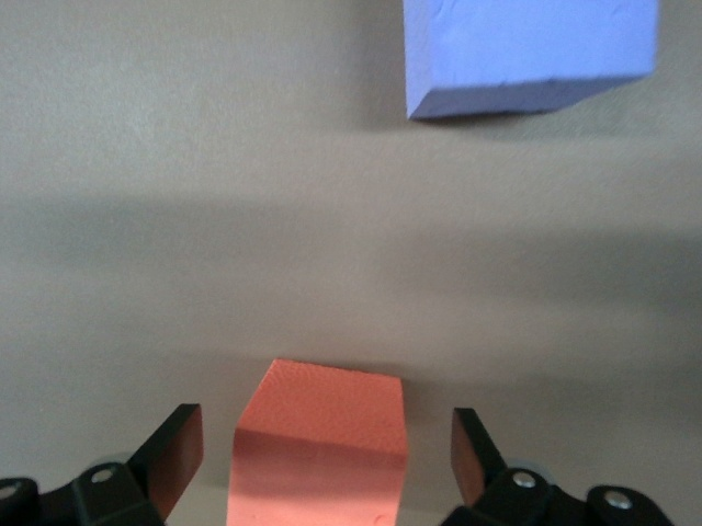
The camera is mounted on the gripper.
Q: Looking at a see-through print of this image from behind, is the orange block at (320, 459) to the left or right of the purple block at (478, 55)?
A: right
Q: After a 90-degree clockwise rotation of the image, is the purple block at (478, 55) positioned above or below the orange block at (320, 459)?
A: below
